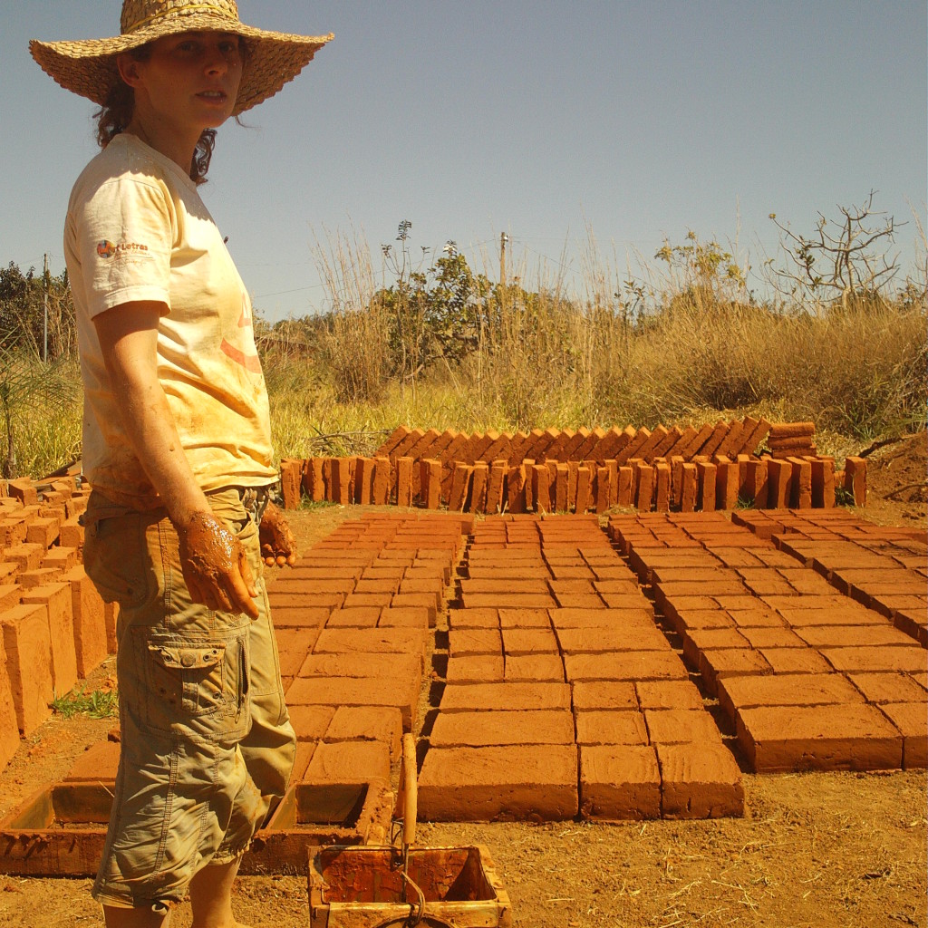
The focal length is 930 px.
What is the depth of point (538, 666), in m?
3.656
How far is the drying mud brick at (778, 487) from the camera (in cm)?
699.6
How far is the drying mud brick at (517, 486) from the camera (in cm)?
741.8
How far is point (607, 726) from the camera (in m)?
3.092
